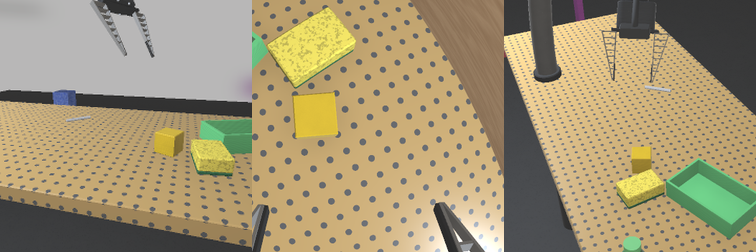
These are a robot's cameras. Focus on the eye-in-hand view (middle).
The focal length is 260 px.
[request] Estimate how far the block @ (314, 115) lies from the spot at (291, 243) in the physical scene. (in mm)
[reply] About 170 mm
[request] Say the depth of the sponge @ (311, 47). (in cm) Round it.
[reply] About 30 cm
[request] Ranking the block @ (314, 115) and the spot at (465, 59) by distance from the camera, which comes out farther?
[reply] The spot at (465, 59)
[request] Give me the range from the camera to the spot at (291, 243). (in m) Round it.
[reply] About 0.30 m
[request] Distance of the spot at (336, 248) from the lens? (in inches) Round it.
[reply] About 12 in
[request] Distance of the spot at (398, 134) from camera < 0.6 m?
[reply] Yes
